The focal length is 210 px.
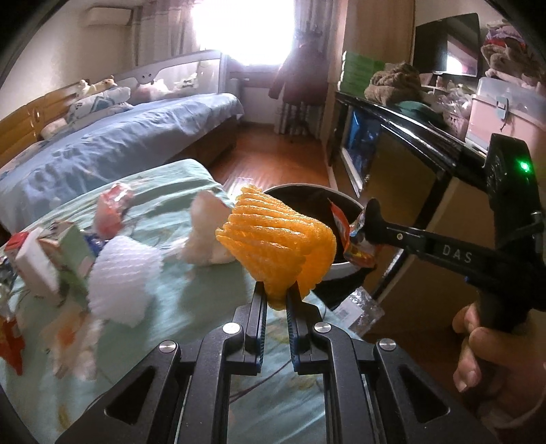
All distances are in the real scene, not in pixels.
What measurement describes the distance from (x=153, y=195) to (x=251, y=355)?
0.979ft

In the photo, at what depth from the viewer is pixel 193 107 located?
0.91 meters

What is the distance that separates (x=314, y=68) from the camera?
1609mm

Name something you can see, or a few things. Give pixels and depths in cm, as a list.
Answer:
- counter (177, 294): 18.4 cm

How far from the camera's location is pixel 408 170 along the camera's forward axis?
1.453 feet

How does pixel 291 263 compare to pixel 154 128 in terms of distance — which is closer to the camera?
pixel 291 263

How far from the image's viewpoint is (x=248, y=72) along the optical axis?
6.283 feet

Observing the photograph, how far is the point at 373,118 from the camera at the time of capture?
0.71 m

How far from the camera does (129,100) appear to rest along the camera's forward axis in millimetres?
1388

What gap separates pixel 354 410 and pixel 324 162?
1779 millimetres

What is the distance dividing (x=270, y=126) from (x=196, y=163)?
2.28 meters

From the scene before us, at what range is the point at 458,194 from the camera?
0.28 m

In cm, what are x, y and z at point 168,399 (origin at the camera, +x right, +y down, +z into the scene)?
(-3.1, 4.7, 4.3)

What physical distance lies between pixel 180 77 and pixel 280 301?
216.0cm

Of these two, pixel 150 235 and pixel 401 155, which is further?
pixel 401 155

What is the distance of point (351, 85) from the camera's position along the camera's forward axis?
1272 millimetres

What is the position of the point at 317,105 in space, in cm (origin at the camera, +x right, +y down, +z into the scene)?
(43.8, -137.6, 197.6)

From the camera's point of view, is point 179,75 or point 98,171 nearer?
point 98,171
